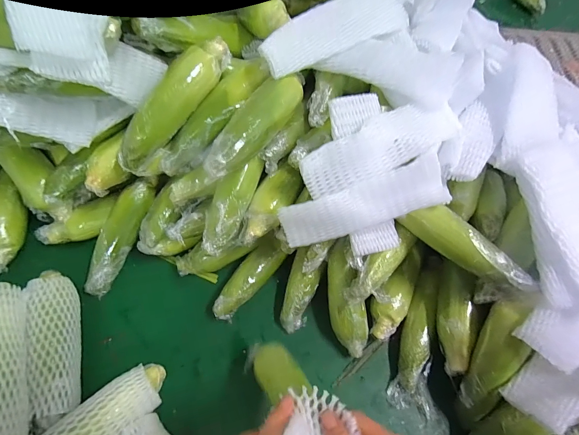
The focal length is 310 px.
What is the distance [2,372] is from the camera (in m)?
0.389

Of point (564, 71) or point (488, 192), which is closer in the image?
point (488, 192)

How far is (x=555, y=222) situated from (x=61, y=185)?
68.6 cm

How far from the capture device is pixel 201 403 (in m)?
0.456

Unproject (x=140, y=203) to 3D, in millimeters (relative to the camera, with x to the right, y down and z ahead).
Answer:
(-252, -23, 526)

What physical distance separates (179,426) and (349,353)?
0.894 feet

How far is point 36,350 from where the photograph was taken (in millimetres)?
424

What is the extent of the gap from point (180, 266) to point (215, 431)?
0.256 metres

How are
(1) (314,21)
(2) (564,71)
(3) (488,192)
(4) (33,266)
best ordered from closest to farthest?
(1) (314,21) < (3) (488,192) < (4) (33,266) < (2) (564,71)

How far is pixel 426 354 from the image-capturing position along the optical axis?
47.7 cm

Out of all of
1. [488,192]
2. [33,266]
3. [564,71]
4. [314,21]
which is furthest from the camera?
[564,71]

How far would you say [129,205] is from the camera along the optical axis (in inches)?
20.40

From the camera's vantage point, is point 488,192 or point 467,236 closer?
point 467,236

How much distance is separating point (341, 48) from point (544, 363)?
1.649 ft

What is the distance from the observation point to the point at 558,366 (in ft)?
1.200

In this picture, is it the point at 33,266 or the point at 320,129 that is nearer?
the point at 320,129

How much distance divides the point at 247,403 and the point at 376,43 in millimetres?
567

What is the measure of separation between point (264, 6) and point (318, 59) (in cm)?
11.6

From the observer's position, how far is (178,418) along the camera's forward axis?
0.444m

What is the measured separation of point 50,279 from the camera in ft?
1.586

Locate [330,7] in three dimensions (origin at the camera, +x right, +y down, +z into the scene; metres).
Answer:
(0.058, -0.302, 0.460)

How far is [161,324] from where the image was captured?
1.677 feet

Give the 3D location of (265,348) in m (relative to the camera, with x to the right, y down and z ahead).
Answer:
(-0.034, 0.187, 0.435)
